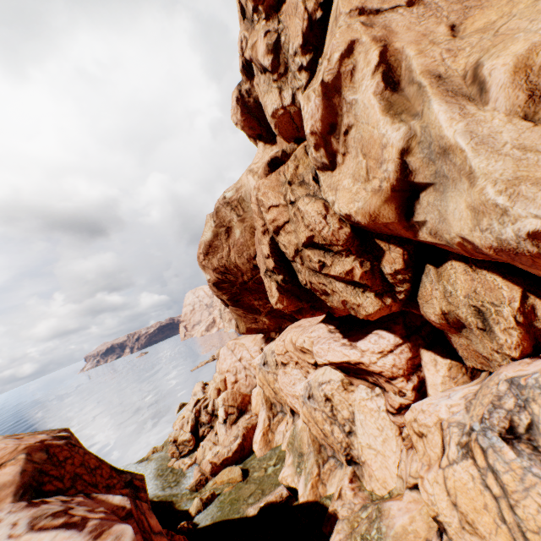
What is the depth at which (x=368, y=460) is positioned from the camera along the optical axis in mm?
16625

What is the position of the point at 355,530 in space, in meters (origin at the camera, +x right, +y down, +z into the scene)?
(3.42, 10.45, 10.88)

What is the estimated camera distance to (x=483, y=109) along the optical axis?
5.62m

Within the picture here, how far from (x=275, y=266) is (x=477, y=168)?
9848mm

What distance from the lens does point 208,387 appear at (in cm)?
4131

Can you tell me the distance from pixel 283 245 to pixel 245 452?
87.3ft

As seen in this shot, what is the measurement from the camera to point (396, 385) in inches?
550

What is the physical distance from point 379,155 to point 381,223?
2077 mm

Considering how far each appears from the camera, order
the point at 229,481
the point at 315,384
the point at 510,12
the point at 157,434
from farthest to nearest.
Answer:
the point at 157,434 → the point at 229,481 → the point at 315,384 → the point at 510,12

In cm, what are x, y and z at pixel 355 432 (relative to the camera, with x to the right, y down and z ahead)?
(553, 1053, 1759)

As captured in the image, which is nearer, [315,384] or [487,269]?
[487,269]

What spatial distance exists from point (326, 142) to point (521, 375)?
864 centimetres

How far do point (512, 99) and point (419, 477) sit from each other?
1087cm

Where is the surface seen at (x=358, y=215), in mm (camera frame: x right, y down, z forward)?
(2878, -1804, 8812)

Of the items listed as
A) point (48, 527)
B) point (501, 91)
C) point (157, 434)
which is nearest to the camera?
point (501, 91)

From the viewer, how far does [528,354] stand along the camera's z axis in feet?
25.6

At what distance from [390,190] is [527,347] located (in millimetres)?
5885

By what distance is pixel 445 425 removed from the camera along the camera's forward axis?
27.5 ft

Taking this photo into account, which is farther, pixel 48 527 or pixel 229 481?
pixel 229 481

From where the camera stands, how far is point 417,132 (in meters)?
6.79

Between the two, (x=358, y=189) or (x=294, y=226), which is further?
(x=294, y=226)

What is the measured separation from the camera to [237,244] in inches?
953

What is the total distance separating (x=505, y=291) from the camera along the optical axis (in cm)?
790
